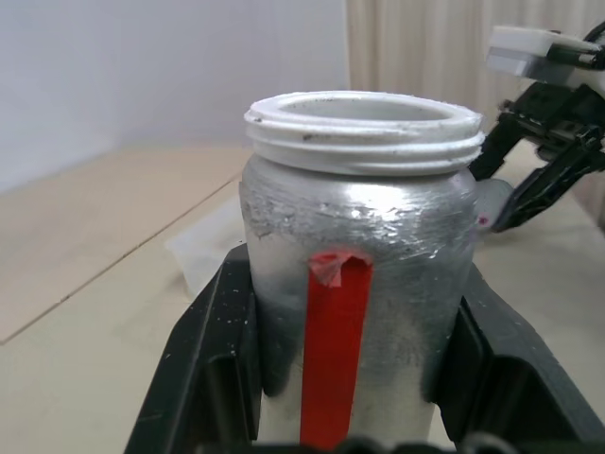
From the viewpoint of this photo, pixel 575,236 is 25.4cm away.
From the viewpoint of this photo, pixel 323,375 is 6.3cm away.
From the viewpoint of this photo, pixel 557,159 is 22.1cm away.
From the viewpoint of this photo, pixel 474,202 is 6.3cm away.
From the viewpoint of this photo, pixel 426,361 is 6.6cm away.
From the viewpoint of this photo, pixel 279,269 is 6.2cm away.
